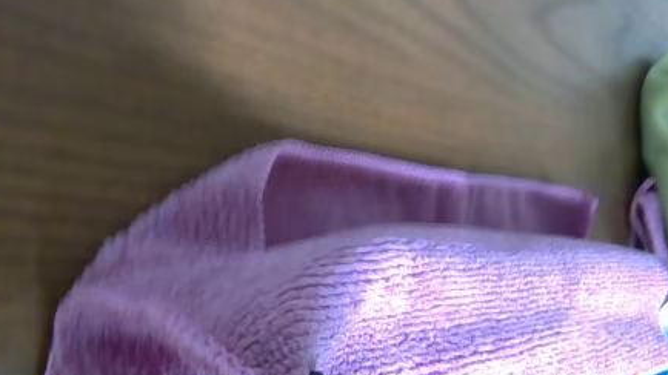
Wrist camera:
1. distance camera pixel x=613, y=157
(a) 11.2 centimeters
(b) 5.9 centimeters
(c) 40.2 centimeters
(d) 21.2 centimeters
(c) 40.2 centimeters
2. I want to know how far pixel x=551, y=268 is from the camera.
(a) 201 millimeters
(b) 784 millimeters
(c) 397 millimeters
(a) 201 millimeters
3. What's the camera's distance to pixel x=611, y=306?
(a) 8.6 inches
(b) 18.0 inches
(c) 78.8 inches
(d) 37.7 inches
(a) 8.6 inches
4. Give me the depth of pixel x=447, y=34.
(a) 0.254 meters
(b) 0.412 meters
(a) 0.254 meters
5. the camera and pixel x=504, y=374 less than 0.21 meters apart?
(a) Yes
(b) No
(a) Yes
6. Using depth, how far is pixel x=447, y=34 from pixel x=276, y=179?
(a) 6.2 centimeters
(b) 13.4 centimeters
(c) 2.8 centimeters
(b) 13.4 centimeters
